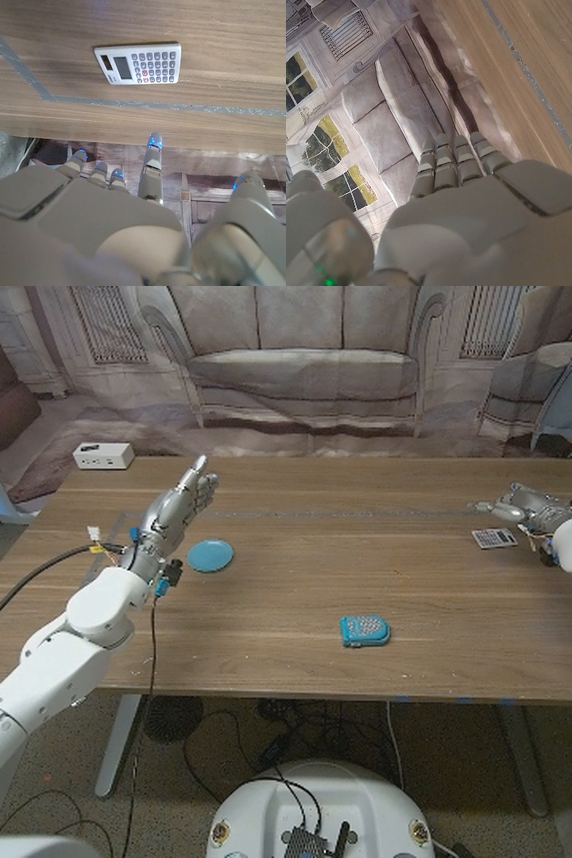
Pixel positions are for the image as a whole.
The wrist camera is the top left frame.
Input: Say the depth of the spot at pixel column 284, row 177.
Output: 527 millimeters
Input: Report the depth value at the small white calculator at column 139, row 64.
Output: 189 millimeters
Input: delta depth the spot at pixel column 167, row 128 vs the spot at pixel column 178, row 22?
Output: 240 millimeters
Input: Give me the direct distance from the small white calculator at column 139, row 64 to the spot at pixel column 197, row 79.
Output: 77 millimeters
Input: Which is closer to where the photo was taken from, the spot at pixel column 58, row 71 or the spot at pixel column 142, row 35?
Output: the spot at pixel column 142, row 35
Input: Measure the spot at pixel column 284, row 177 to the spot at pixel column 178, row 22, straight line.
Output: 574 millimeters
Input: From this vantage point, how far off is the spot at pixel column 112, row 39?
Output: 169 millimeters
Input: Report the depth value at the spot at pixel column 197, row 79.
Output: 220 millimeters
